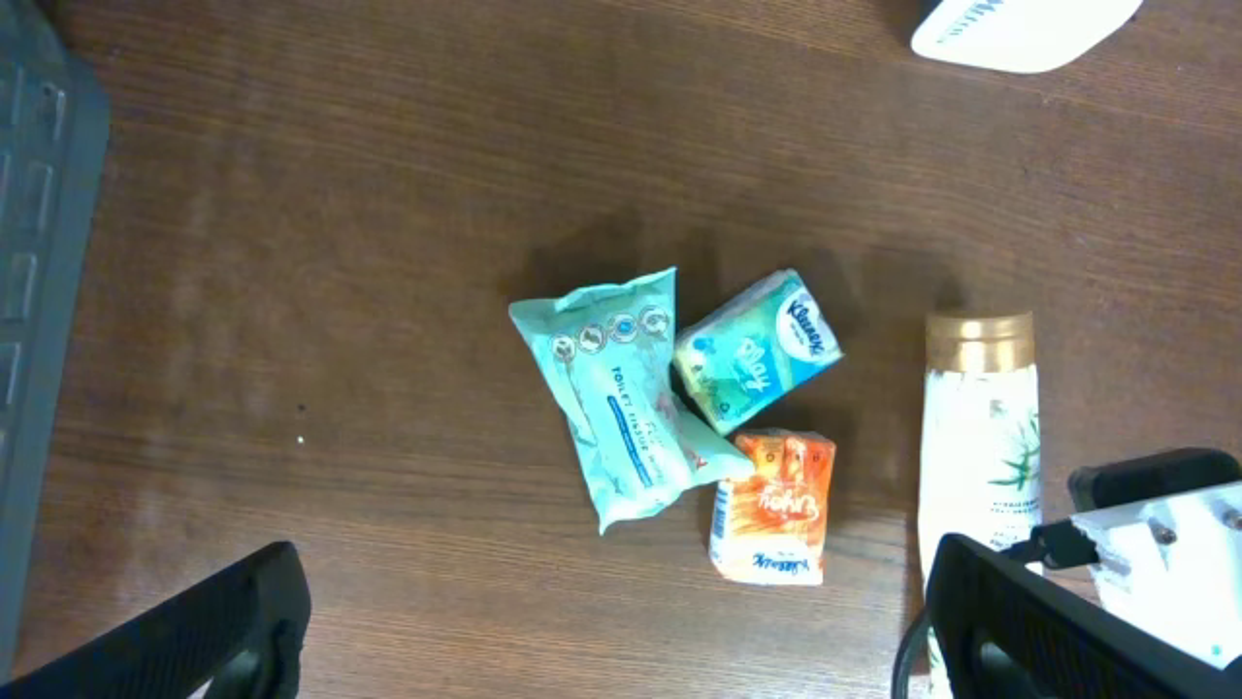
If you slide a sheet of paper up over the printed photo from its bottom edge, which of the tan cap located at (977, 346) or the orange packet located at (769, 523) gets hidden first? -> the orange packet
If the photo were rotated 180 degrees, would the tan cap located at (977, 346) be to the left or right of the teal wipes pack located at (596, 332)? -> left
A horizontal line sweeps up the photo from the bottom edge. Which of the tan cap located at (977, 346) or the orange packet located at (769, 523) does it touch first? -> the orange packet
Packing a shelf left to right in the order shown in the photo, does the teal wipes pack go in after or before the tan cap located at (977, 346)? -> before
